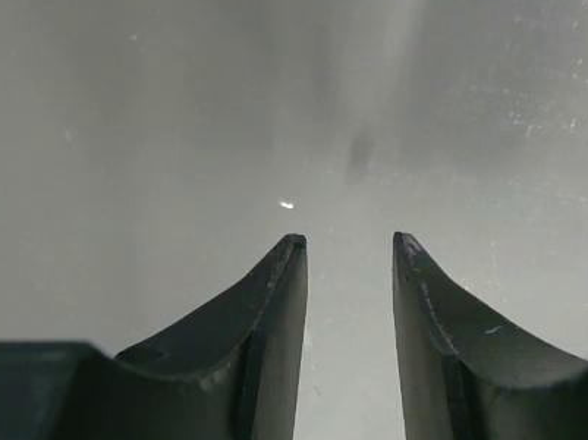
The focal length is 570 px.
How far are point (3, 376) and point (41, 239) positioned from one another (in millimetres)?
182

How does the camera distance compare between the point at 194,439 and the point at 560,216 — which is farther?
the point at 560,216

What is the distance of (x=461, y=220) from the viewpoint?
17.7cm

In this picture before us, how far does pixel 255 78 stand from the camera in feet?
0.510

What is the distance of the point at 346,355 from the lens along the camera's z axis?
223 millimetres

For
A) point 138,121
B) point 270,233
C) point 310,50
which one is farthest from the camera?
point 270,233

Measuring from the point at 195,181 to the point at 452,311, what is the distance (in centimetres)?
10.8

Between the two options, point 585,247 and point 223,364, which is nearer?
point 223,364

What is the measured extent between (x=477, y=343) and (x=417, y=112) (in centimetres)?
9.1

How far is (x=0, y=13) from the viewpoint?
0.504 ft

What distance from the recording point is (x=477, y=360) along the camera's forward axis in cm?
7.0

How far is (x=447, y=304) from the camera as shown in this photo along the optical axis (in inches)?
3.74

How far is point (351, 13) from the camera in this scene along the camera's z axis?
0.141 meters

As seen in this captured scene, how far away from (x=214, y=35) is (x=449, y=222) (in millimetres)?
90

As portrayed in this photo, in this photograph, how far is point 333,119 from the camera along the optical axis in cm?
16.0

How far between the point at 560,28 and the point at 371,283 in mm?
102

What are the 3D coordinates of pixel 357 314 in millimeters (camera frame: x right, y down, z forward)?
(23, 34, 208)

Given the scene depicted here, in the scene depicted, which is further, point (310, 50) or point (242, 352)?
point (310, 50)

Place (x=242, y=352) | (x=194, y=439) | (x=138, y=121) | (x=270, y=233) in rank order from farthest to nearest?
(x=270, y=233), (x=138, y=121), (x=242, y=352), (x=194, y=439)

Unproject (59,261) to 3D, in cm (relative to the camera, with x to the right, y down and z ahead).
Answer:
(-8.2, 1.4, 21.0)

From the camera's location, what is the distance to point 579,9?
13.2 centimetres

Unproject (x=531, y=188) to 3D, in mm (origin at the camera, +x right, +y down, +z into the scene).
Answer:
(71, -9, 166)
